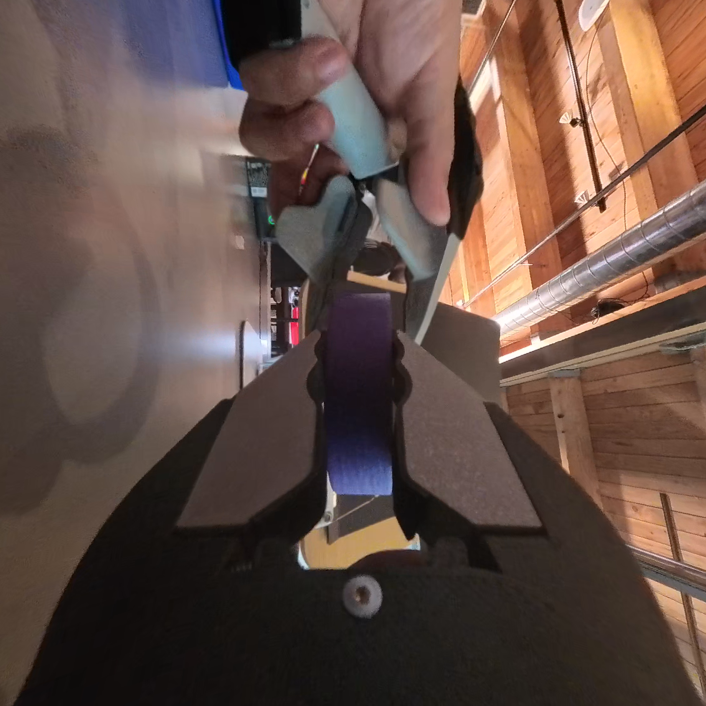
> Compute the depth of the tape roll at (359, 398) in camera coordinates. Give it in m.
Maybe 0.120 meters.
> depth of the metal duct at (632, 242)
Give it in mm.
Close to 1867 millimeters.
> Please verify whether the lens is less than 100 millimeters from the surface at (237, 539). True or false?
true
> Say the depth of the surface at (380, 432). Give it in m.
Estimated at 0.120 meters.
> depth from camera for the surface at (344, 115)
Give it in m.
Its depth is about 0.170 meters.
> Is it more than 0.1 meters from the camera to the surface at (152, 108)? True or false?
true
